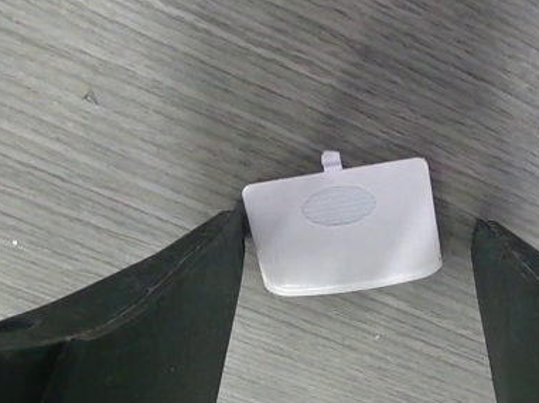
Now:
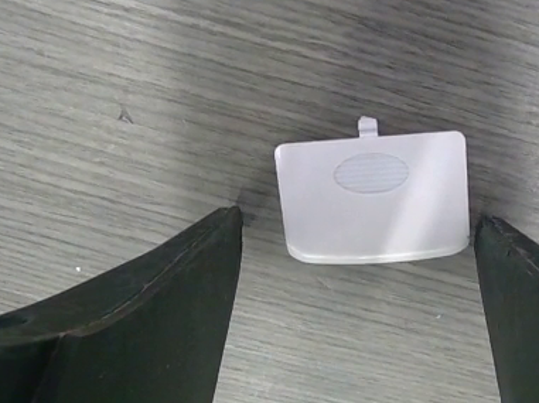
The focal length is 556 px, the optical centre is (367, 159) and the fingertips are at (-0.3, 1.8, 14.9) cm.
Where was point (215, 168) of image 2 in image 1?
[178, 163]
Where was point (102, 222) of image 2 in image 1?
[49, 199]
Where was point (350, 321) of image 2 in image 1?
[289, 331]
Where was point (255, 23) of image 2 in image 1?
[242, 26]
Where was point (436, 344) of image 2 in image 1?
[370, 362]
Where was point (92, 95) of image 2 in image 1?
[58, 69]
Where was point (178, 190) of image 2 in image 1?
[136, 179]
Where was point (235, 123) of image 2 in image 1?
[205, 122]
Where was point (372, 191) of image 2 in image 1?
[339, 223]
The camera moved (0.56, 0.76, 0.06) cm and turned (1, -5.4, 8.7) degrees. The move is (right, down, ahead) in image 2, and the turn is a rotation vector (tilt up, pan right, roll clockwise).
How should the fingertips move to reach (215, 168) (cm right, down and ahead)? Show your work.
In image 1: (178, 163)
Lens distortion: small
Without the rotation = (178, 163) rotated by (-1, 5.4, -8.7) degrees = (238, 196)
Parallax in y = 196 - 168 = 28 px
Pixels from centre = 196 - 159 = 37 px
Depth = (focal length × move down - pixels from centre × move ahead) / parallax = (556 × 0.76 - 37 × 0.06) / 28 = (422.56 - 2.22) / 28 = 420.34 / 28 = 15.0 cm
Right of the camera = (x - centre x) × depth / focal length = (215 - 367) × 15.0 / 556 = -4.1 cm
Down from the camera = (y - centre y) × depth / focal length = (168 - 159) × 15.0 / 556 = 0.2 cm
From the fingertips = (right, down, depth) - fingertips = (-4.1, 0.2, 15.0) - (-0.3, 1.8, 14.9) = (-3.8, -1.6, 0.1) cm
Would closing now pinch that exact spot? maybe
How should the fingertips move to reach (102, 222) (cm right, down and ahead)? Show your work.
In image 1: (49, 199)
Lens distortion: small
Without the rotation = (49, 199) rotated by (-1, 5.4, -8.7) degrees = (124, 248)
Parallax in y = 248 - 222 = 26 px
Pixels from centre = 248 - 159 = 89 px
Depth = (focal length × move down - pixels from centre × move ahead) / parallax = (556 × 0.76 - 89 × 0.06) / 26 = (422.56 - 5.34) / 26 = 417.22 / 26 = 16.0 cm
Right of the camera = (x - centre x) × depth / focal length = (102 - 367) × 16.0 / 556 = -7.6 cm
Down from the camera = (y - centre y) × depth / focal length = (222 - 159) × 16.0 / 556 = 1.8 cm
From the fingertips = (right, down, depth) - fingertips = (-7.6, 1.8, 16.0) - (-0.3, 1.8, 14.9) = (-7.3, 0.0, 1.1) cm
Would closing now pinch that exact spot? no
